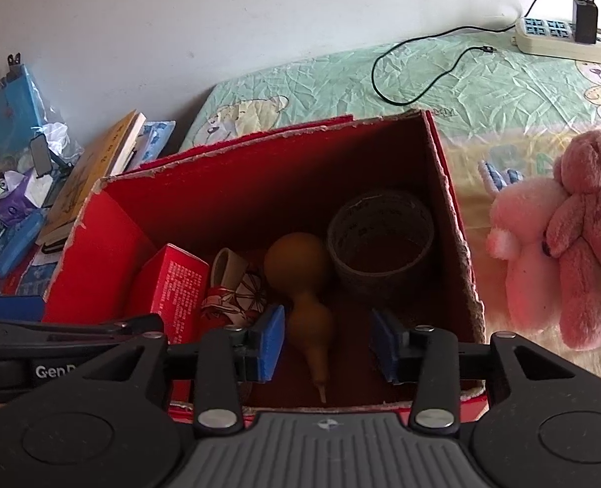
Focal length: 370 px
<question>Between the surface at 500,299 and the surface at 414,156, how far is it?</question>
<answer>Approximately 5.2 inches</answer>
<question>Which is nearer to the camera, would you say: the surface at 346,398 or the surface at 71,203?</question>
<answer>The surface at 346,398</answer>
<question>Estimate the distance between the camera and the surface at 414,156.</question>
<answer>Approximately 10.1 inches</answer>
<question>please estimate depth for the surface at 486,93</question>
<answer>Approximately 16.2 inches</answer>
<question>What depth does the camera see the surface at 127,17 at?</question>
<answer>Approximately 21.4 inches</answer>
<question>The surface at 500,299: more than 20 inches from the lens or not?</question>
<answer>No</answer>
